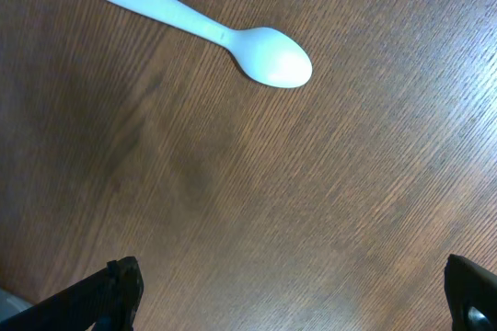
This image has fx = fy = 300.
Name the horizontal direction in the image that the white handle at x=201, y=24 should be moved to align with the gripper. right
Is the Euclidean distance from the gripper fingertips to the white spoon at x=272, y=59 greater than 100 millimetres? yes
